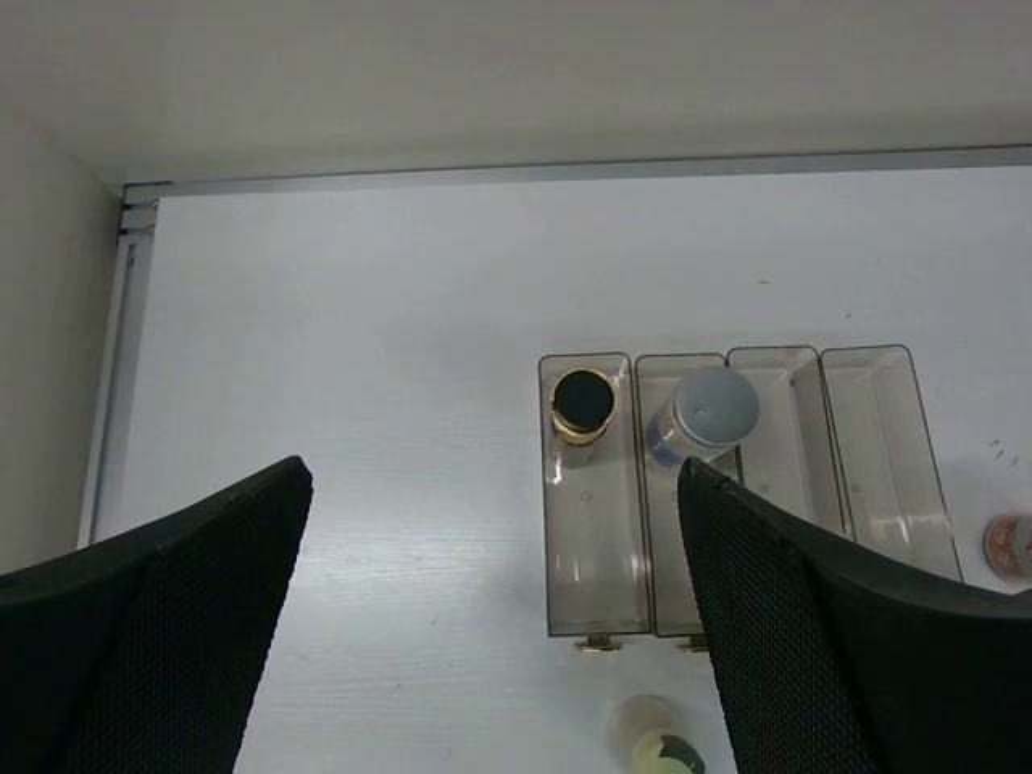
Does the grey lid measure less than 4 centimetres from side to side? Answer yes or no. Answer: No.
